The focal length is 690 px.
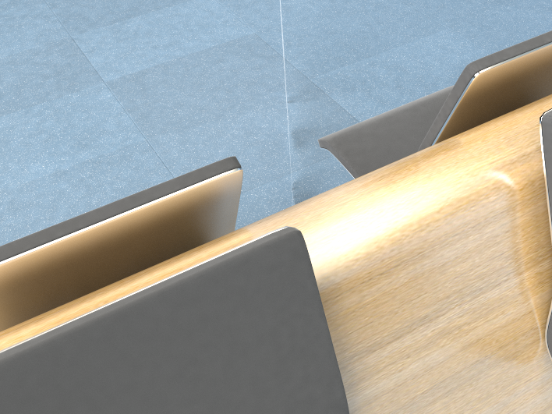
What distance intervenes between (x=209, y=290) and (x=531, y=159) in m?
0.66

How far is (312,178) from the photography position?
2.44 metres

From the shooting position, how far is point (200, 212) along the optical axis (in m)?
1.16

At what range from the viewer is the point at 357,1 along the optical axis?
3410mm

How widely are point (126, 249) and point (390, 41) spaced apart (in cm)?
226

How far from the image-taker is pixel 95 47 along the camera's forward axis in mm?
3237

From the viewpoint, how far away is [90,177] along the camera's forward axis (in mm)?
2526

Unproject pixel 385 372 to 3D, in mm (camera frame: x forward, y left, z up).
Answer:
(1207, -192, -290)

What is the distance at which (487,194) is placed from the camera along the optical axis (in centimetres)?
121

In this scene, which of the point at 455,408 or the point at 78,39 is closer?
the point at 455,408

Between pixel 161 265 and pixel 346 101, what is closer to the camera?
pixel 161 265

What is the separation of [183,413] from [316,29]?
8.36 feet

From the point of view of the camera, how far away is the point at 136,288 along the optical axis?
105cm

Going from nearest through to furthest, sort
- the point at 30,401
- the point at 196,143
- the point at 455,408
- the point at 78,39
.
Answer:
the point at 30,401, the point at 455,408, the point at 196,143, the point at 78,39

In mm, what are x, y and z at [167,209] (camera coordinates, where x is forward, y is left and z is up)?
(1087, 171, -4)

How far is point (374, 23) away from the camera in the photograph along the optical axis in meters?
3.24

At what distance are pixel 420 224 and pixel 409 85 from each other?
1.78m

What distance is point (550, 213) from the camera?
1215mm

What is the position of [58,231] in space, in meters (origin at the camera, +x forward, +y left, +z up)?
(1.01, 0.32, -0.04)

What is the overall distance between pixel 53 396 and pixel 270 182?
1.62m

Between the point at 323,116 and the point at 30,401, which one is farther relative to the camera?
the point at 323,116

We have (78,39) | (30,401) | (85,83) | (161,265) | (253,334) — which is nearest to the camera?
(30,401)

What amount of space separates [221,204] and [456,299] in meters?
0.45
